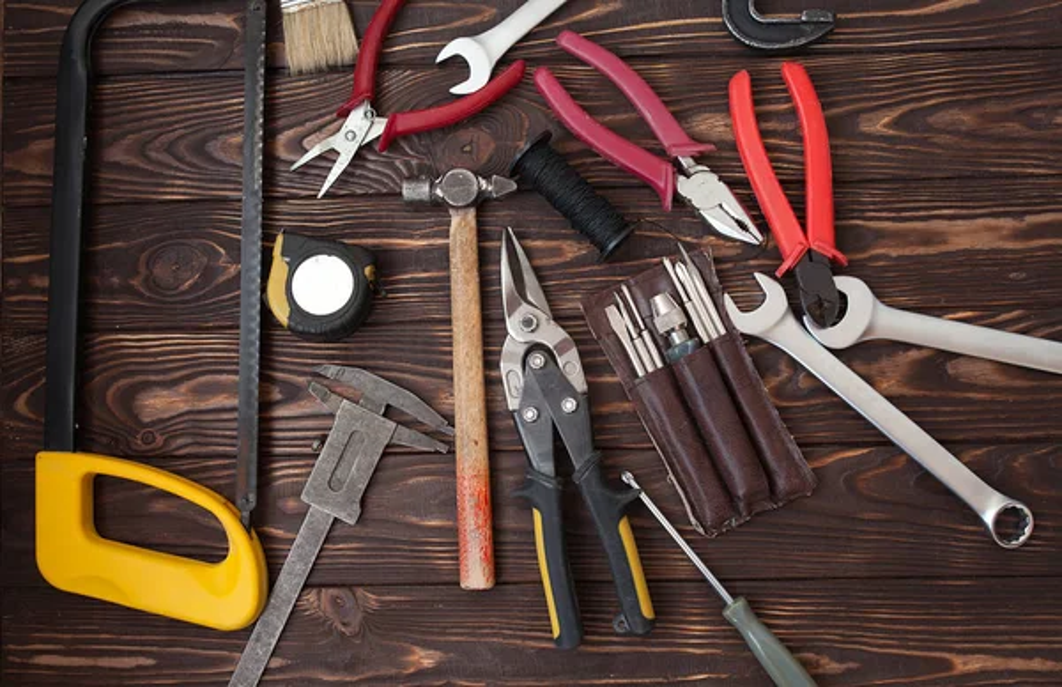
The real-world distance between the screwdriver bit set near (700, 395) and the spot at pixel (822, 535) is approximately 11.8 cm.
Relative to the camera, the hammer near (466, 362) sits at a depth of 81.4 cm.
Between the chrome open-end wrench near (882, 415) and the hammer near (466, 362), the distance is 25.7 cm.
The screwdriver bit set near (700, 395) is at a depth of 81.1 cm.
